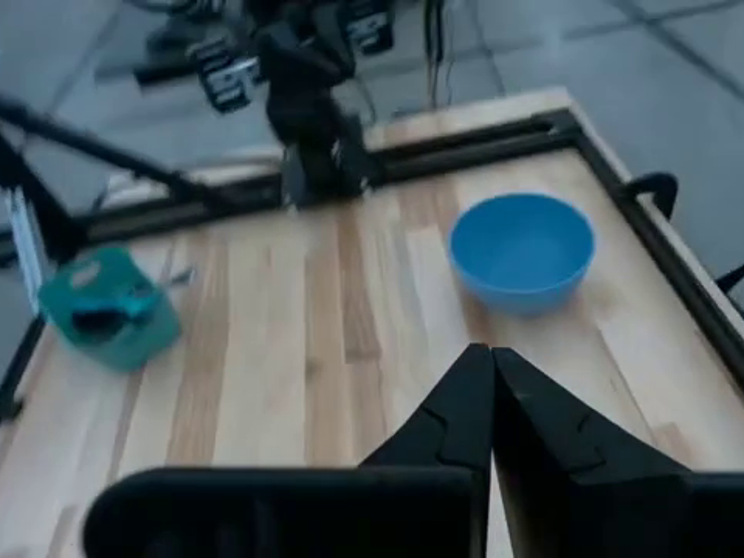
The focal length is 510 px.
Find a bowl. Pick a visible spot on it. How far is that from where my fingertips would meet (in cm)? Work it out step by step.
Where the fingertips would meet: pixel (494, 369), depth ≈ 10.9 cm
Bowl: pixel (521, 247), depth ≈ 59.2 cm
Ahead = object depth − fingertip depth = 59.2 − 10.9 = 48.3 cm
Right of the fingertips ≈ 7.8 cm
Down from the fingertips ≈ -6.0 cm
Total distance = √(ahead² + right² + down²) = √(48.3² + 7.8² + (-6.0)²) = 49.3 cm
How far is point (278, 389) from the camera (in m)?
0.515
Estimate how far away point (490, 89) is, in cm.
282.4
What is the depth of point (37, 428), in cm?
51.2
